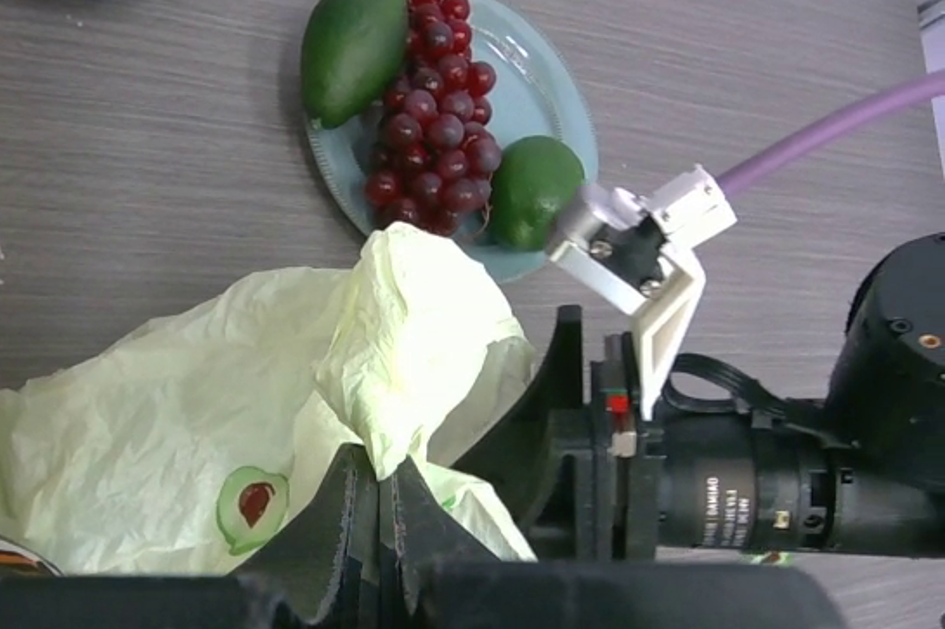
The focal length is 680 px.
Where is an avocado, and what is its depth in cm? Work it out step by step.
Pixel: (352, 42)
Edges: (303, 47), (405, 56)
Apparent size = √((405 − 303)² + (56 − 47)²) = 102 px
Physical size ≈ 6.2 cm
Depth = focal length × physical size / apparent size = 680 × 6.2 / 102 = 41.3 cm
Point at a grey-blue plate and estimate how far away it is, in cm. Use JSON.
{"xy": [534, 97], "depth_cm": 49.7}
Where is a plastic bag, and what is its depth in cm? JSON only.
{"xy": [169, 453], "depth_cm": 28.7}
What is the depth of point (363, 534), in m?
0.096
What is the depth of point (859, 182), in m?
0.646
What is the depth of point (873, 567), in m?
0.581
